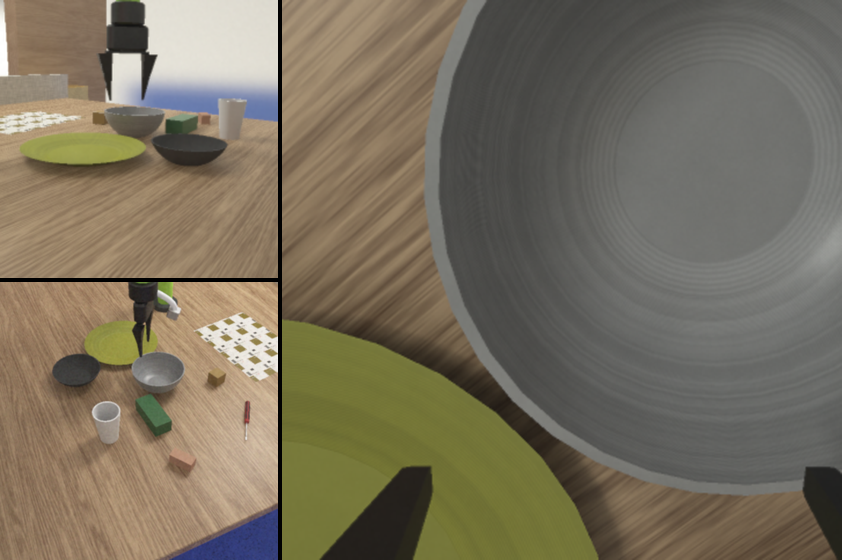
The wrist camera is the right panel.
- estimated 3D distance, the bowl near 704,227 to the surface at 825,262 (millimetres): 37
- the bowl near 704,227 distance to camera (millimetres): 192
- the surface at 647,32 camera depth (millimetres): 173
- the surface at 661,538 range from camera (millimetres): 229
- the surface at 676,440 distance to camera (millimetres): 166
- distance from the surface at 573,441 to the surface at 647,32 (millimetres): 108
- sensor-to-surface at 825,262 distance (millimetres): 190
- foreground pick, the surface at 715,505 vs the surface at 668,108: surface at 668,108
